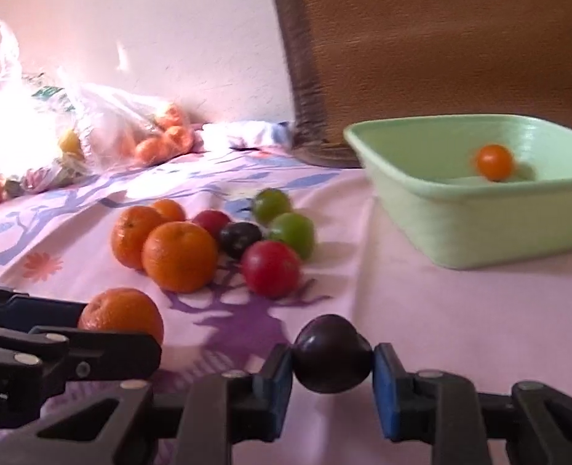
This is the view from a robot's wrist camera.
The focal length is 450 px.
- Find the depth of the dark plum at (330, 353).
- 5.0 inches
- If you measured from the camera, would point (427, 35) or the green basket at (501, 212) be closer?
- The green basket at (501, 212)
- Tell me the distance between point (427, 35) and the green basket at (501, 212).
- 11.7 inches
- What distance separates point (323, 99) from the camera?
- 19.5 inches
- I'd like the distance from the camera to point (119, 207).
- 14.9 inches
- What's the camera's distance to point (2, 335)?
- 4.3 inches
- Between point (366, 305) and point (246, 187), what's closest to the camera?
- Point (366, 305)
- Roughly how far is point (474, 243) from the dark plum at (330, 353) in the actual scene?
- 5.0 inches
